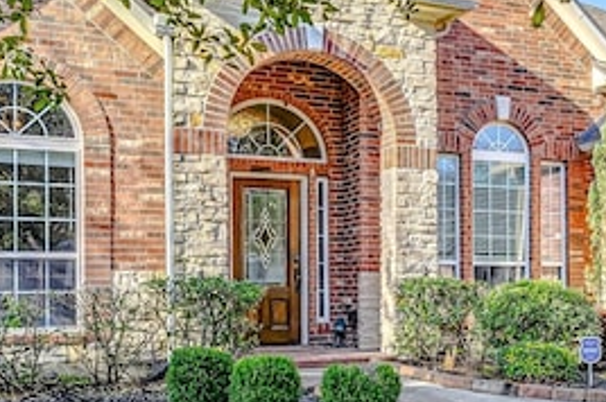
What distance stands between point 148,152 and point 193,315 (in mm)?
2188

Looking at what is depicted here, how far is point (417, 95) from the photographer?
1073 centimetres

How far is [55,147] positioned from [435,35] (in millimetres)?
5031

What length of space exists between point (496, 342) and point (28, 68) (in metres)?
6.42

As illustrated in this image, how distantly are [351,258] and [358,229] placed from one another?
49 centimetres

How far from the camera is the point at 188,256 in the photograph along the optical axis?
31.8 ft

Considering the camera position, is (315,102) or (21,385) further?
(315,102)

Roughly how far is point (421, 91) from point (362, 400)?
4961 millimetres

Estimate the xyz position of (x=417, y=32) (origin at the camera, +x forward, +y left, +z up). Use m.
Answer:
(10.88, -1.52, 2.22)

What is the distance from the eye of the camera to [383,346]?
1073 centimetres

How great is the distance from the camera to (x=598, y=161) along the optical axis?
10.8 m

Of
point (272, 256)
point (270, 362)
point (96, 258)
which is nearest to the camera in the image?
point (270, 362)

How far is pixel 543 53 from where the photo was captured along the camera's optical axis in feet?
40.9

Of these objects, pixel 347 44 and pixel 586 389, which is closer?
pixel 586 389

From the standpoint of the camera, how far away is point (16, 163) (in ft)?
32.8

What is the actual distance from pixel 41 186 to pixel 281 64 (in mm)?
3675

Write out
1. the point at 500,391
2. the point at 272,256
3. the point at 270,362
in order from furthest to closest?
the point at 272,256 → the point at 500,391 → the point at 270,362

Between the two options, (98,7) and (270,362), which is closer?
(270,362)

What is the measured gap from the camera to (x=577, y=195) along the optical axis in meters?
12.2

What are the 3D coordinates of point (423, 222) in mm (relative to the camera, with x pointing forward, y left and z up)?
(10613, -1575, -278)

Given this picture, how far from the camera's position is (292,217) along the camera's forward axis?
1200cm

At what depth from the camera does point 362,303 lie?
37.3 feet

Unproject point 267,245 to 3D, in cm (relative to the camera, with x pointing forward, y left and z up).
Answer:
(1191, 47, -63)
